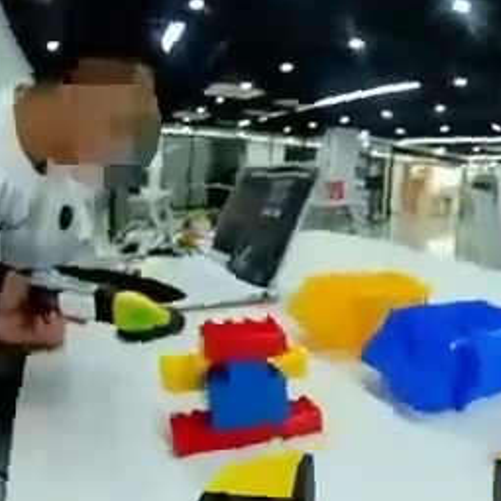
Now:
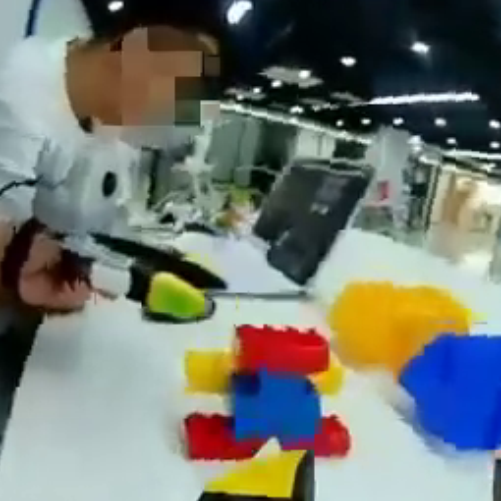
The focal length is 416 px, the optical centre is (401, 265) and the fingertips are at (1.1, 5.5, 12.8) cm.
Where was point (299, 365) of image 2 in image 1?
[259, 351]
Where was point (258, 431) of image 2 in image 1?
[234, 420]
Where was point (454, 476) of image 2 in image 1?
[427, 441]
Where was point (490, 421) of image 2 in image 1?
[455, 382]
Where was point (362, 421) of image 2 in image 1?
[332, 400]
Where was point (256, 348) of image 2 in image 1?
[218, 341]
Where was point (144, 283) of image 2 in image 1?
[108, 303]
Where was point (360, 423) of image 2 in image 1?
[330, 402]
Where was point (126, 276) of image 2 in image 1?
[92, 299]
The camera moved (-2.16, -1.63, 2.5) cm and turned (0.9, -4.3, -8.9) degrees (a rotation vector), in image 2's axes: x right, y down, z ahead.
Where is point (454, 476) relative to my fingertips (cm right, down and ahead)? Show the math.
Match in image 1: (427, 441)
Lens distortion: too large to triangulate
Depth by eye ≈ 31.5 cm
Right of the camera ≈ 4.5 cm
Down from the camera ≈ 17.7 cm
Offset = (right, down, depth) - fingertips = (4.5, 17.7, 31.5) - (1.1, 5.5, 12.8) = (3.4, 12.2, 18.7) cm
Between the fingers? no
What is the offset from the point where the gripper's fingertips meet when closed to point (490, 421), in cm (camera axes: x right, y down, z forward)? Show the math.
Match in image 1: (455, 382)
Lens distortion: too large to triangulate
Depth by eye ≈ 35.2 cm
Right of the camera ≈ 8.0 cm
Down from the camera ≈ 14.1 cm
Offset = (right, down, depth) - fingertips = (8.0, 14.1, 35.2) - (1.1, 5.5, 12.8) = (6.9, 8.6, 22.4) cm
Between the fingers? no
